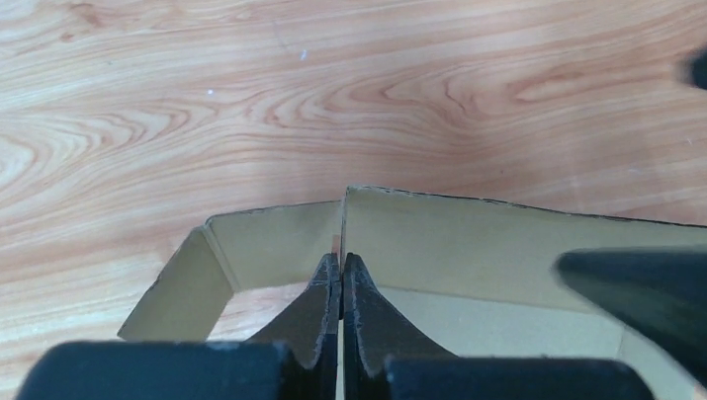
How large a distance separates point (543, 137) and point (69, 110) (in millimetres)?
303

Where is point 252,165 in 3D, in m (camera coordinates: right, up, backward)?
(-0.064, 0.022, -0.268)

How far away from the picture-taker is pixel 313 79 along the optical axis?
0.275 meters

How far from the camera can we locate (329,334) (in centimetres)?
8.2

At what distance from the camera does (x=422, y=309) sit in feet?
0.825

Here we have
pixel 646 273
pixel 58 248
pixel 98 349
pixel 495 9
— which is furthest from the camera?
pixel 495 9

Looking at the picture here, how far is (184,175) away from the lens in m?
0.267

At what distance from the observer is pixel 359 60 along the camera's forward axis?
0.910 feet

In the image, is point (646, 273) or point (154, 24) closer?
point (646, 273)

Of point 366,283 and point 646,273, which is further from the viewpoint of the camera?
point 366,283

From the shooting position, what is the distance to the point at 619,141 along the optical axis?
27.4 cm

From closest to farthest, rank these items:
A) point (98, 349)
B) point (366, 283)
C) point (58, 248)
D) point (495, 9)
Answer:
point (98, 349)
point (366, 283)
point (58, 248)
point (495, 9)

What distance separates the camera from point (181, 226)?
263mm

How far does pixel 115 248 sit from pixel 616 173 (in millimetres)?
318

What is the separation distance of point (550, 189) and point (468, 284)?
0.286 ft

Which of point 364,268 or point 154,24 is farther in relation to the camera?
point 154,24

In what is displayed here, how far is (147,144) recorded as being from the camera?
0.268m

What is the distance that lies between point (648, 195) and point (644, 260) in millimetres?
223

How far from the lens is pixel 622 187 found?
27.1 cm

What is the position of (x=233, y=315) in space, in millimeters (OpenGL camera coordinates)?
(-73, -71, -258)

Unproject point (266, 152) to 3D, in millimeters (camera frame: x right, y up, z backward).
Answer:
(-55, 30, -269)

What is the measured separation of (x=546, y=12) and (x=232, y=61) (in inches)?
8.13

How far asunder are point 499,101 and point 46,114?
0.952ft
